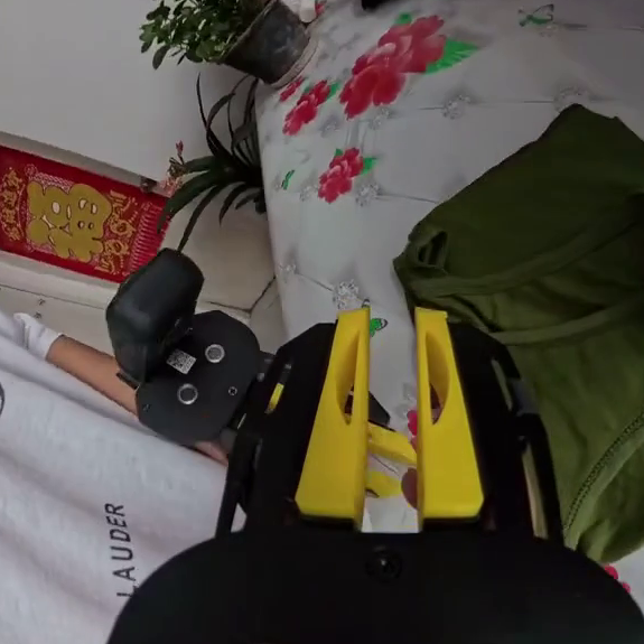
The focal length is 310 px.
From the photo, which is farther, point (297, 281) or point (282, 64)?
point (282, 64)

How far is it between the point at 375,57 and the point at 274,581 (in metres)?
0.784

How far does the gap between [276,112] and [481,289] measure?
0.880 metres

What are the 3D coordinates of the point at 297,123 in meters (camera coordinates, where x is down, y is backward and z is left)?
(-0.496, -0.709, 0.077)

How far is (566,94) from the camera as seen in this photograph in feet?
0.769

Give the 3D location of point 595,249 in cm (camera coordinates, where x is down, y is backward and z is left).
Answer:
(-6.4, -19.7, -22.9)

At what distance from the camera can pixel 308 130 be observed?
2.156 feet

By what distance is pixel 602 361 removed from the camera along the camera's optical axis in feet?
0.598

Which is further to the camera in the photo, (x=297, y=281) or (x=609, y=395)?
(x=297, y=281)

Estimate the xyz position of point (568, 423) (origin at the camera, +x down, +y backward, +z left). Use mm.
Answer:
(83, -193, -194)

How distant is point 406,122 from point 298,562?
1.771 feet

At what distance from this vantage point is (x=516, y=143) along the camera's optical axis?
11.18 inches

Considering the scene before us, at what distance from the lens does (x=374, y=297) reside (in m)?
0.407

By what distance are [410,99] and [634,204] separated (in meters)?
0.396

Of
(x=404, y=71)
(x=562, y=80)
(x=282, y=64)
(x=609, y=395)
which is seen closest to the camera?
(x=609, y=395)

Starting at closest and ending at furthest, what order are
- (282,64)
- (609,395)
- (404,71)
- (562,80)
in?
1. (609,395)
2. (562,80)
3. (404,71)
4. (282,64)

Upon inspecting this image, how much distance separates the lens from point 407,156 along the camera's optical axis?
1.360ft

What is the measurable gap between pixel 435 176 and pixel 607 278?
0.841ft

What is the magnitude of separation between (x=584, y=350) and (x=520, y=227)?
132 mm

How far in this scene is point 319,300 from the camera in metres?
0.490

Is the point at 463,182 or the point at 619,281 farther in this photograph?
the point at 463,182

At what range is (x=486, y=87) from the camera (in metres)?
0.321

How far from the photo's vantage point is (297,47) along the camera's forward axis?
29.05 inches
